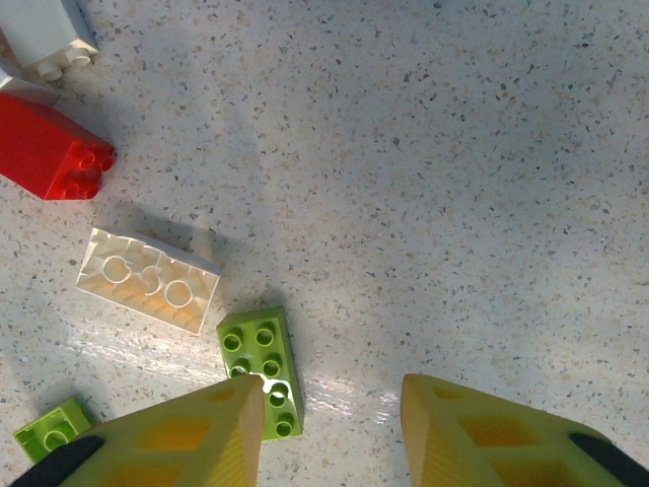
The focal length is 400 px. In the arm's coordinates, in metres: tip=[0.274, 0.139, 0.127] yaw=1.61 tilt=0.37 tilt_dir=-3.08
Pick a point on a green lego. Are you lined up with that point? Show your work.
Green lego: pixel (64, 423)
Spot straight below the gripper: (332, 293)
Offset right in the image: about -0.145 m
Offset up in the image: about -0.068 m
Image right, in the arm's axes = (cos(yaw), sin(yaw)) = (cos(1.61), sin(1.61)) = (-0.039, 0.999)
Image up, in the arm's axes = (-sin(yaw), cos(yaw)) = (-0.999, -0.039)
Move = offset right * image right + offset up * image up = -0.145 * (-0.039, 0.999) + (-0.068) * (-0.999, -0.039) = (0.074, -0.142) m
Goal = tip + move = (0.274, 0.139) + (0.074, -0.142) = (0.348, -0.003) m
Length of the move = sqrt(0.074^2 + (-0.142)^2) = 0.160 m
Lined up (within 0.02 m)? 0.160 >= 0.02, so no
